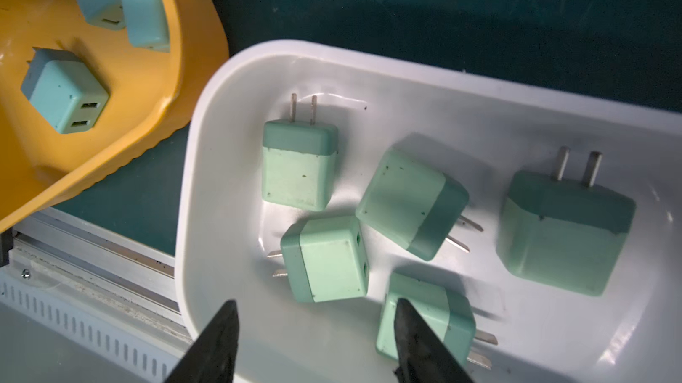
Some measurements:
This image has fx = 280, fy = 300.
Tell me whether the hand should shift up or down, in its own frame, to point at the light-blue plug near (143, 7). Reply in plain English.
In the gripper's frame, pointing straight at the light-blue plug near (143, 7) requires the gripper to move up.
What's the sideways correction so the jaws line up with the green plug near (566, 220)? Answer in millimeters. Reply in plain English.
With respect to the gripper tips, the lateral displacement of the green plug near (566, 220) is 117 millimeters right.
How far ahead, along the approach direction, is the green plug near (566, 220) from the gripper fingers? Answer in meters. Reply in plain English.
Moving straight along its axis, the tool tip reaches the level of the green plug near (566, 220) after 0.04 meters.
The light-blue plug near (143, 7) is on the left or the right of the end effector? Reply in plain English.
The light-blue plug near (143, 7) is positioned to the gripper's left.
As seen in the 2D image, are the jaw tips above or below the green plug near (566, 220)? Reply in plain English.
The jaw tips appear below the green plug near (566, 220) in the 2D image.
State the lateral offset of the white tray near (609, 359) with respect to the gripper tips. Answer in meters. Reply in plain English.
To line the gripper up with the white tray near (609, 359), it needs to move 0.16 meters right.
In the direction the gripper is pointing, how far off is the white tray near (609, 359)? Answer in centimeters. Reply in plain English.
In the gripper's forward direction, the gap from the tips to the white tray near (609, 359) measures 3 centimeters.
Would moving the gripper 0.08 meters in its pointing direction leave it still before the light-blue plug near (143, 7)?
yep
